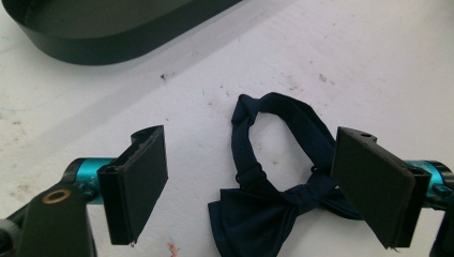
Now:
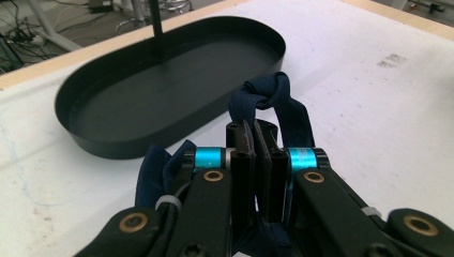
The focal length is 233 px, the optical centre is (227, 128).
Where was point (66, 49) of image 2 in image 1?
out of view
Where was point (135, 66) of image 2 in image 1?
out of view
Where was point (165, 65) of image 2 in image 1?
out of view
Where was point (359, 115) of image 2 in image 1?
[351, 24]
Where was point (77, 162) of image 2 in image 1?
[43, 68]
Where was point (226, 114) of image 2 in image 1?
[210, 20]
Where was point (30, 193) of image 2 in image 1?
out of view
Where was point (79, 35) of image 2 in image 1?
out of view
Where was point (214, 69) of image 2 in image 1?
out of view
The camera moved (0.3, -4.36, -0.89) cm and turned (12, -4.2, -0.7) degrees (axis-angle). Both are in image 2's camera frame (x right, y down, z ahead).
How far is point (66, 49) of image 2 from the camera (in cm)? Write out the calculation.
Match in image 1: out of view, so can't triangulate
Depth: about 148.1 cm
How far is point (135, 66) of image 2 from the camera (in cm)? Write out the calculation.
Match in image 1: out of view, so can't triangulate
Depth: about 32.2 cm
